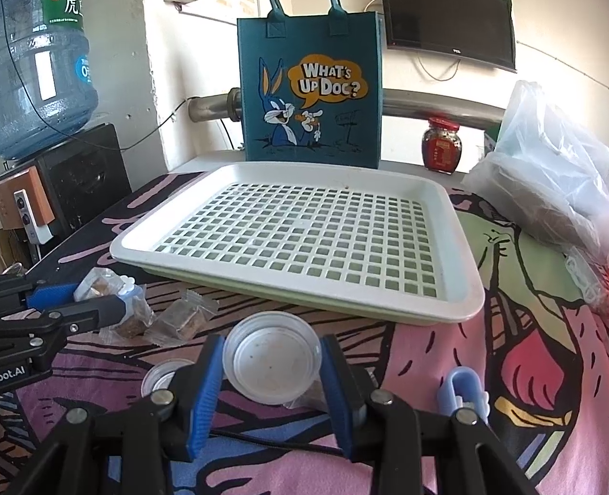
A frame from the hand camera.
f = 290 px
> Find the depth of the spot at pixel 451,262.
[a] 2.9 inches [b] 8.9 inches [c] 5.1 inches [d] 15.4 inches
b
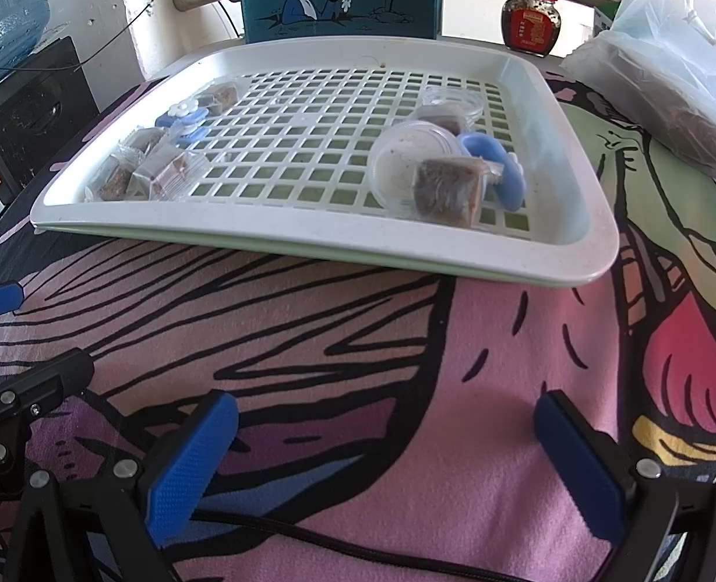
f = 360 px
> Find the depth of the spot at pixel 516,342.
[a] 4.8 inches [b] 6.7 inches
a
